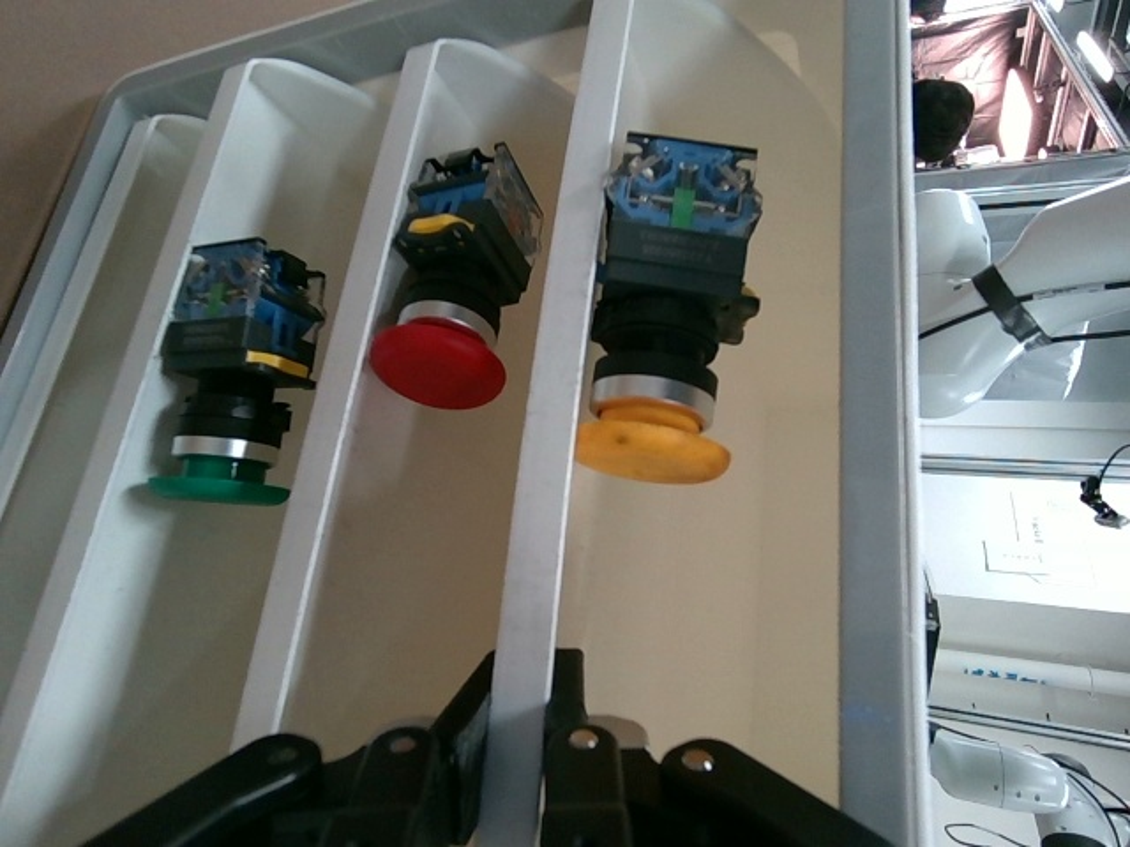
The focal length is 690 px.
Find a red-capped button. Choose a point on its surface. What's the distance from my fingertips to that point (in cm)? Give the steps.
Where the fingertips would meet: at (527, 689), depth ~ 16.4 cm
Red-capped button: at (433, 362), depth ~ 18.7 cm
Ahead = object depth - fingertip depth = 18.7 - 16.4 = 2.3 cm
Right of the fingertips ~ -2.7 cm
Down from the fingertips ~ -8.1 cm
Distance = sqrt(ahead**2 + right**2 + down**2) = sqrt(2.3**2 + (-2.7)**2 + (-8.1)**2) = 8.8 cm
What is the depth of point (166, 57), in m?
0.294
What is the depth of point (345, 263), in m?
0.233
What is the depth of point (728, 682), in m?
0.236
